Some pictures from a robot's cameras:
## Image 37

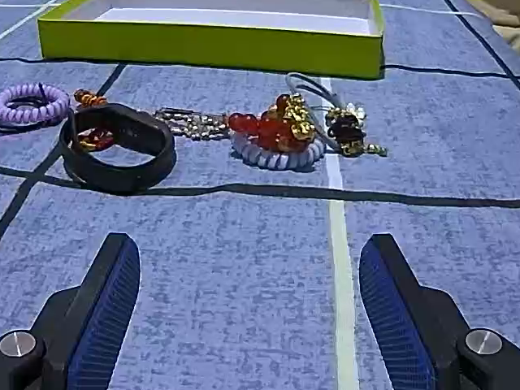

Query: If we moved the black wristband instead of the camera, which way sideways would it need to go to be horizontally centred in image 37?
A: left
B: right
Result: B
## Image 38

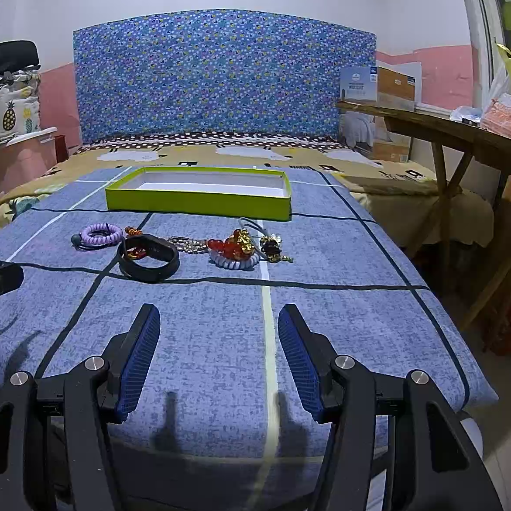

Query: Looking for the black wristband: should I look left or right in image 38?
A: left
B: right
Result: A
